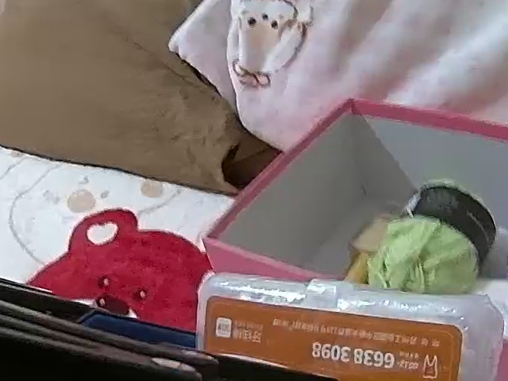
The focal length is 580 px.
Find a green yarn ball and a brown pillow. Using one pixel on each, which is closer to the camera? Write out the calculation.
Green yarn ball: pixel (422, 256), depth ~ 40.0 cm
Brown pillow: pixel (78, 78), depth ~ 65.1 cm
Comparison: 40.0 < 65.1
Closer to the camera: green yarn ball
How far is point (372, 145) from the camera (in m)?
0.517
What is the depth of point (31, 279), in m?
0.529
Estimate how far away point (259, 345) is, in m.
0.150
